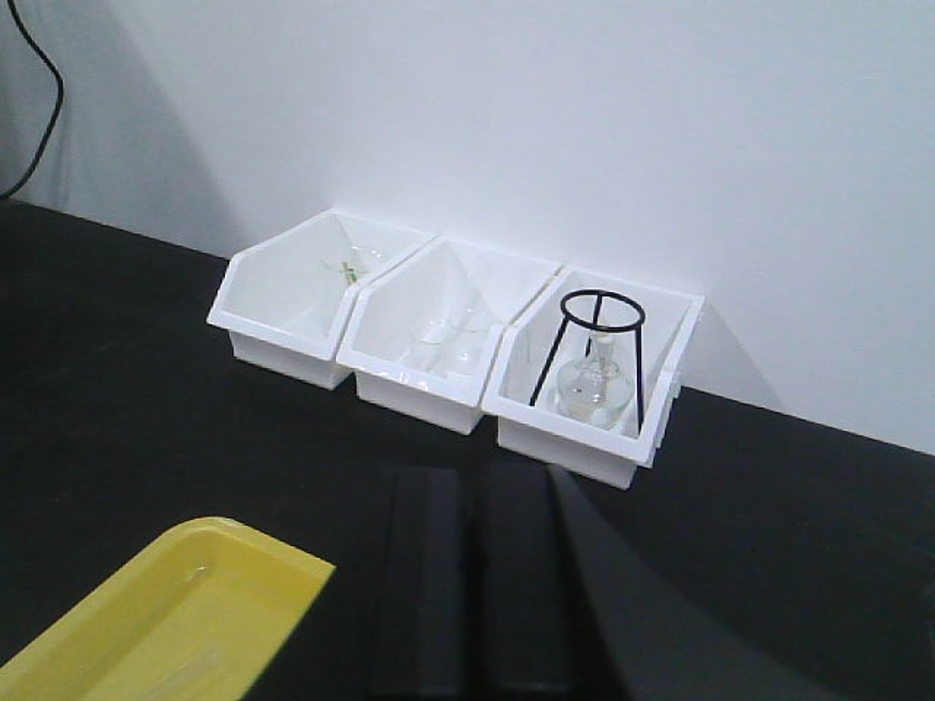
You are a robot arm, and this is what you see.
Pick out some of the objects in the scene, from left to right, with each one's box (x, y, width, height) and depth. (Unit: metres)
- yellow plastic tray: [0, 517, 335, 184]; 0.518 m
- white plastic bin: [207, 210, 225, 178]; 0.862 m
- white plastic bin: [337, 237, 223, 197]; 0.848 m
- white plastic bin: [482, 269, 221, 220]; 0.643 m
- round glass flask: [557, 332, 77, 97]; 0.724 m

